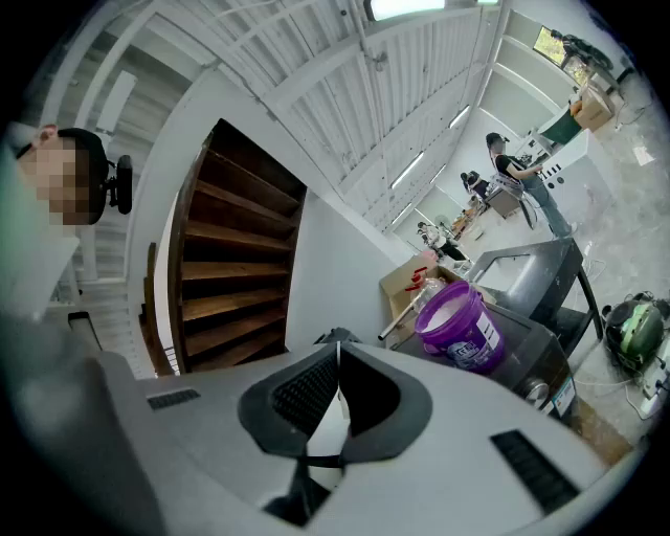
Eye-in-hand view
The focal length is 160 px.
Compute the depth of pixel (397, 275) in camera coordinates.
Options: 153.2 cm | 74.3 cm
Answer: 153.2 cm
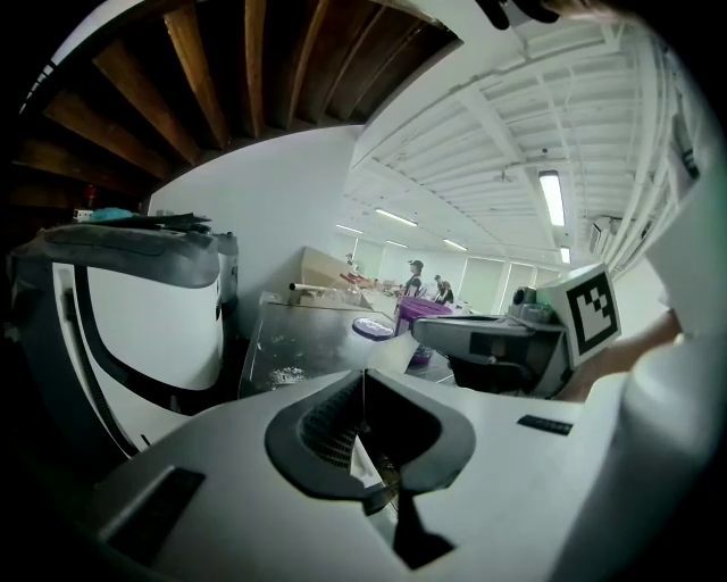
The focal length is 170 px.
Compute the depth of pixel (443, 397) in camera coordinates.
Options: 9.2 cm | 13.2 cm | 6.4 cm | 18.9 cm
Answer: 6.4 cm
